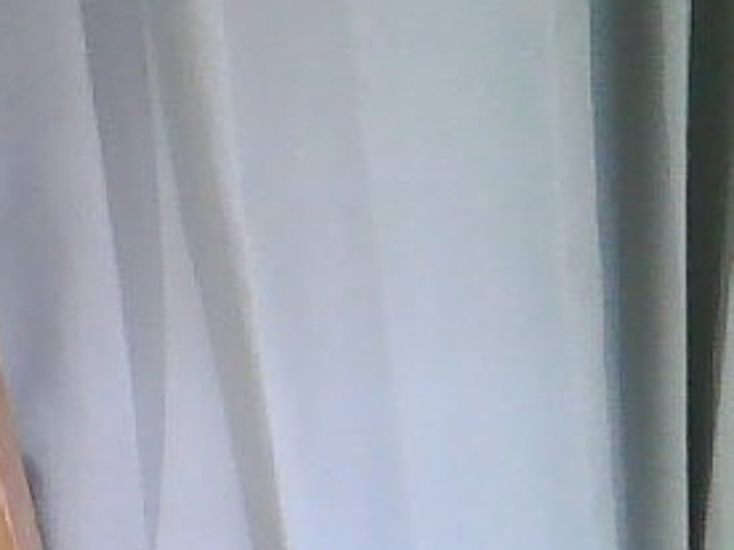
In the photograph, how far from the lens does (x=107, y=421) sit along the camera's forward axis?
90.6cm

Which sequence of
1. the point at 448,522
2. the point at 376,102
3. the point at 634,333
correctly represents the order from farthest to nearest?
1. the point at 634,333
2. the point at 448,522
3. the point at 376,102

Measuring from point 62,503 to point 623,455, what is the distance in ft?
1.46

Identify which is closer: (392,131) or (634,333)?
(392,131)

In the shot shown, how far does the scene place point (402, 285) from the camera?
2.916 ft

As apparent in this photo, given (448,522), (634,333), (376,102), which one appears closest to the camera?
(376,102)

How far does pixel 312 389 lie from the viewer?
86.5 cm

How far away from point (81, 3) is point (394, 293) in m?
0.28

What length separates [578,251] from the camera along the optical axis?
88.2cm

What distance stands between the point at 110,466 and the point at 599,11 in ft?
1.48

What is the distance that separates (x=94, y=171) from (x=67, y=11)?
0.10 metres

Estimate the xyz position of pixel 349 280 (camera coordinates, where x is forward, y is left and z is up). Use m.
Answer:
(0.873, 0.011, -0.004)

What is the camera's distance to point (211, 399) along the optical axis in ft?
2.93

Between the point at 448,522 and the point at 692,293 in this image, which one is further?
the point at 692,293

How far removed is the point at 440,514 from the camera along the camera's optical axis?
0.94 metres

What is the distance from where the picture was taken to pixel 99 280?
2.904 feet

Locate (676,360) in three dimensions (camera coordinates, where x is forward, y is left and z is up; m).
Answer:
(1.033, -0.229, -0.065)

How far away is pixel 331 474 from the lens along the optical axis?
2.912 ft

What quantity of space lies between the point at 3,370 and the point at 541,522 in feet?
1.28

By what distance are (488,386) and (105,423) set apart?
0.27 m

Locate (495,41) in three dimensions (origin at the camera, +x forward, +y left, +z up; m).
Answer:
(0.834, -0.076, 0.141)

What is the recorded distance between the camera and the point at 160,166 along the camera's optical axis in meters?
0.85
